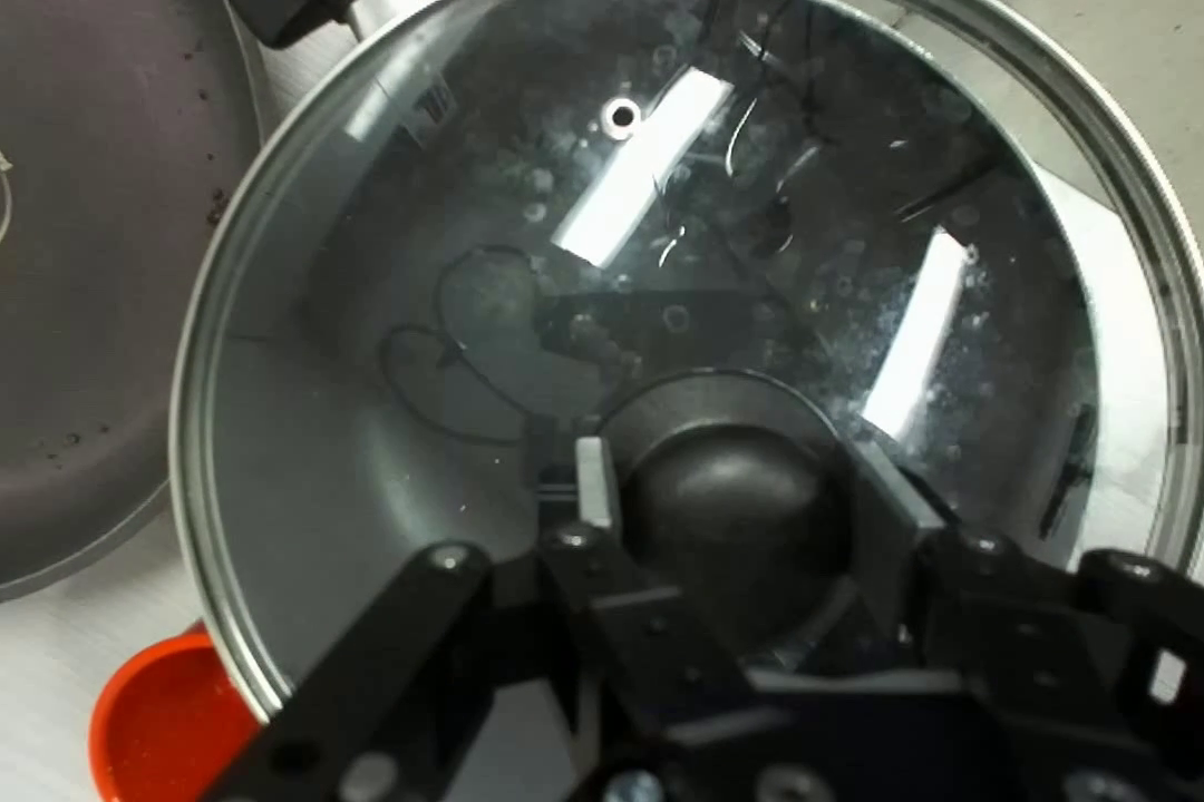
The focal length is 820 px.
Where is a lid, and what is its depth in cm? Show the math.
Location: (596, 196)
Opposite edges: (179, 385), (1182, 221)
Span in pixels = √((1182 - 179)² + (385 - 221)²) = 1016 px
Physical span ≈ 24.0 cm
Distance = focal length · physical span / span in pixels = 820 · 24.0 / 1016 = 19.4 cm
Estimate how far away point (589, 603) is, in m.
0.106
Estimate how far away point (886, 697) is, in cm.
9.6
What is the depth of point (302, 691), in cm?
9.2
